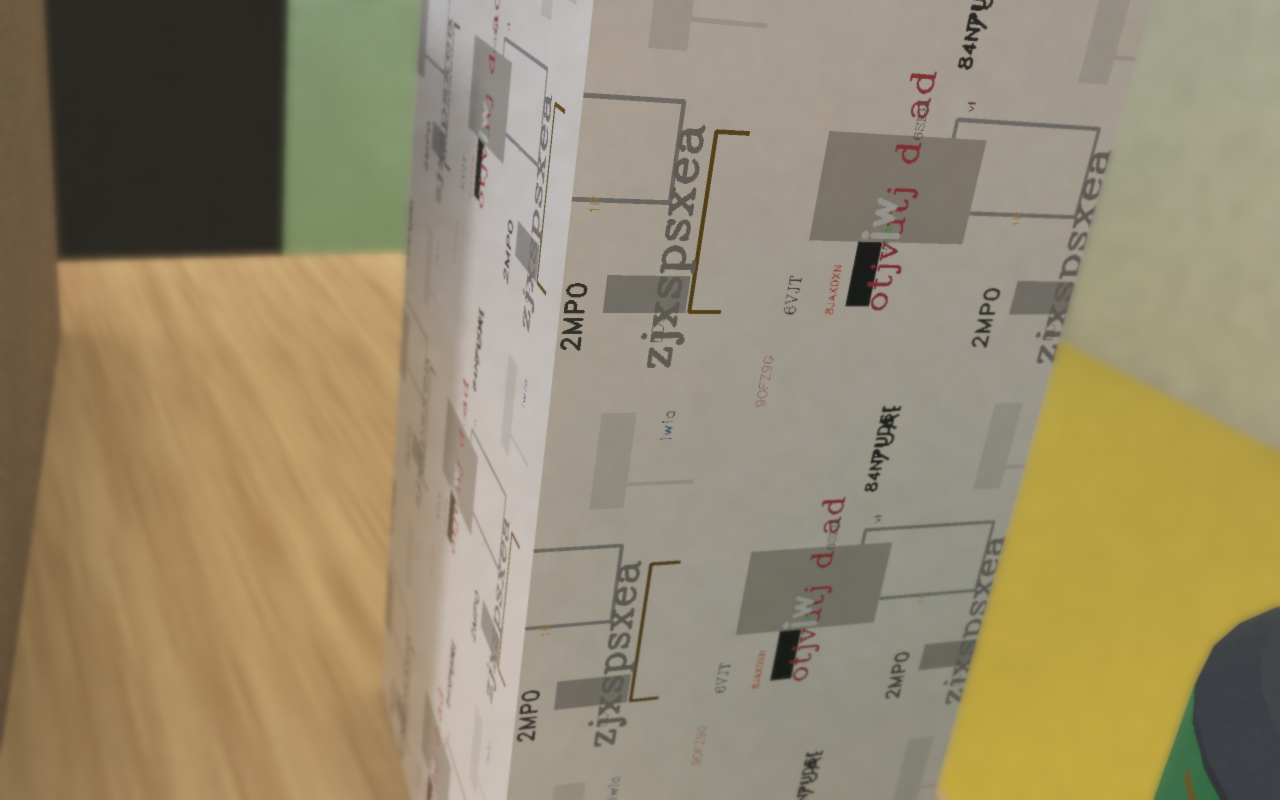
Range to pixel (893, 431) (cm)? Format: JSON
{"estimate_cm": 16.7}
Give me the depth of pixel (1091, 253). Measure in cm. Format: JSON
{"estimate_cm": 314.1}
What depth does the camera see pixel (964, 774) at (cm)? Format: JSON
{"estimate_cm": 160.2}
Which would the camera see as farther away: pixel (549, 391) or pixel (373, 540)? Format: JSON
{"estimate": "pixel (373, 540)"}
